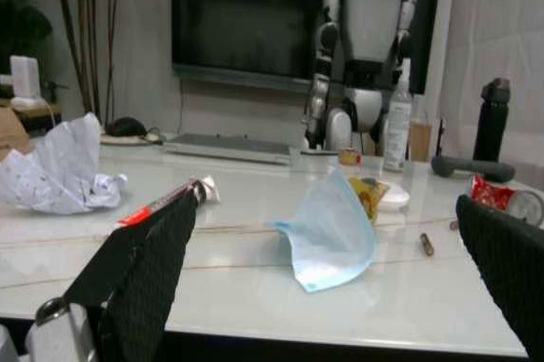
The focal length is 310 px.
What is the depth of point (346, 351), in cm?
25.4
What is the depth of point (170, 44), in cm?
244.4
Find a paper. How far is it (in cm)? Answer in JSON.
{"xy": [55, 179], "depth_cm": 37.8}
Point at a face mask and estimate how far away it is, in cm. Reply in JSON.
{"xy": [331, 234], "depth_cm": 35.8}
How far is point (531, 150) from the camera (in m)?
1.554
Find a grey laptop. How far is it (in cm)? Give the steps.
Pixel: (235, 148)
Edge pixels: (171, 140), (288, 153)
Apparent size = √((288 − 171)² + (153 − 140)²) = 118 px
Real size ≈ 29.7 cm
Distance from the camera = focal length × real size / apparent size = 310 × 29.7 / 118 = 78.0 cm
